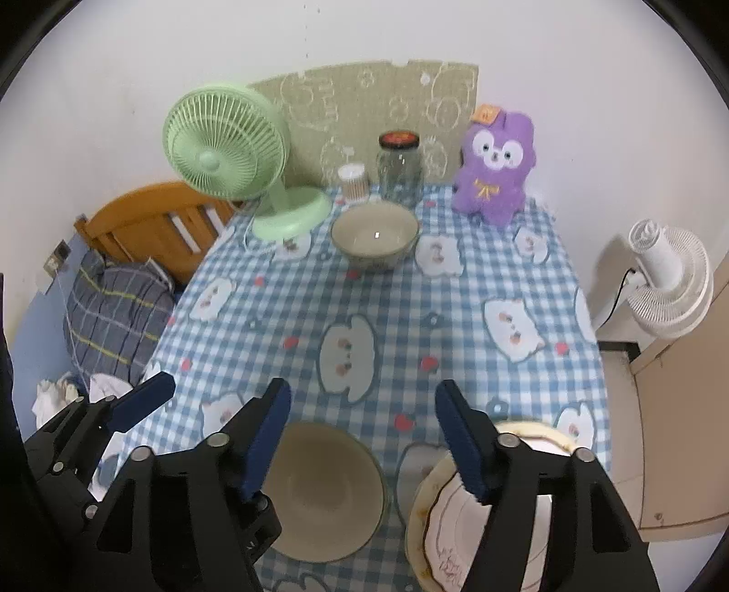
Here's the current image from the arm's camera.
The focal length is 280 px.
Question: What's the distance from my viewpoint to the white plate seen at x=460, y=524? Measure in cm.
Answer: 20.1

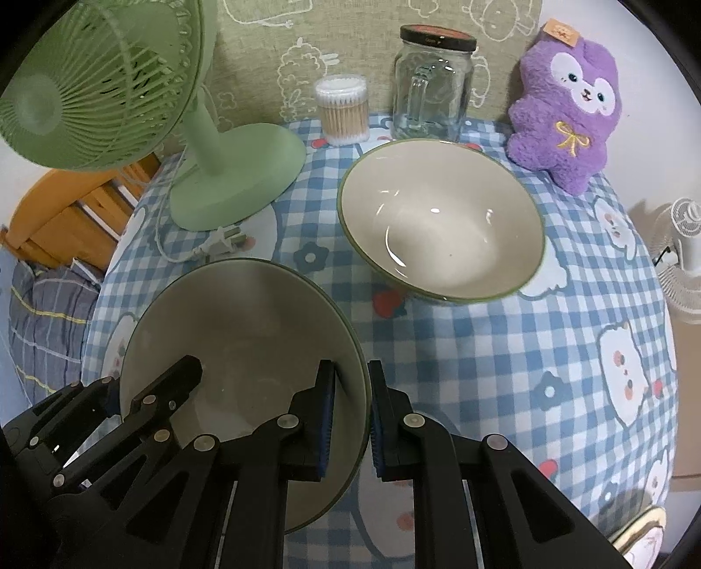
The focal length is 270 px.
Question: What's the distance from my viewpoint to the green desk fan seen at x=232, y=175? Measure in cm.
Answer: 23.7

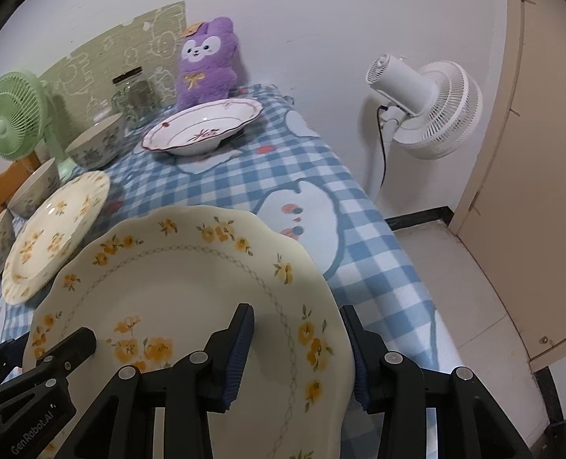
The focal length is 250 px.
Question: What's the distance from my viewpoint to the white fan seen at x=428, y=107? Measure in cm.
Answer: 43.3

